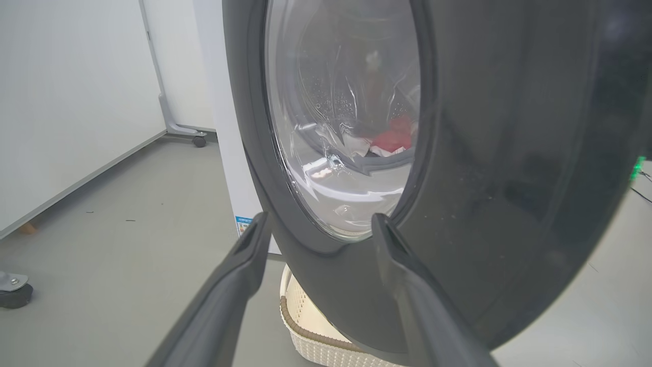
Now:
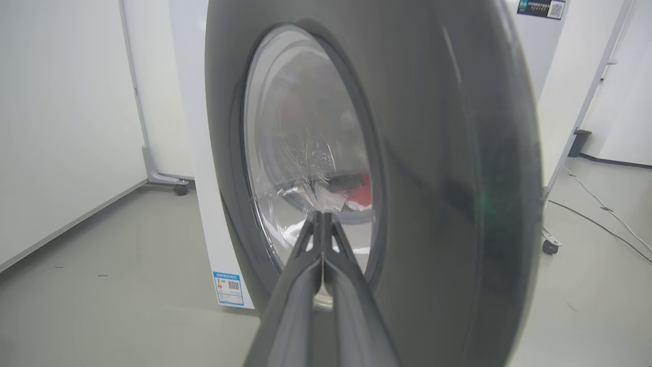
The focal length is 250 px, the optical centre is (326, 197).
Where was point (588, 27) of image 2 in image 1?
out of view
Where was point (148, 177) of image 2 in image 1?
[167, 128]
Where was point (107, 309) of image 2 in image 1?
[137, 250]
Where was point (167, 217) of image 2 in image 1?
[187, 168]
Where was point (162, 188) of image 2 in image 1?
[181, 140]
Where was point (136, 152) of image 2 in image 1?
[152, 101]
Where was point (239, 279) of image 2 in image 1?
hidden
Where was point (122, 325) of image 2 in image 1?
[152, 265]
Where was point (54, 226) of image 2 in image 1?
[81, 174]
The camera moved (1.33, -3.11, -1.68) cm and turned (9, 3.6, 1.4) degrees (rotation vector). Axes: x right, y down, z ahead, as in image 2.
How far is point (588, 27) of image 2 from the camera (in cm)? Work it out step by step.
Same point in image 1: out of view, so can't triangulate
Estimated depth: about 77.4 cm
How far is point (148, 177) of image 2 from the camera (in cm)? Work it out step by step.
Same point in image 1: (167, 128)
Lens distortion: small
Without the rotation = (167, 128) rotated by (-9, -3.6, -1.4) degrees = (148, 171)
Parallax in y = 171 - 177 = -6 px, too small to triangulate
Estimated depth: about 121.7 cm
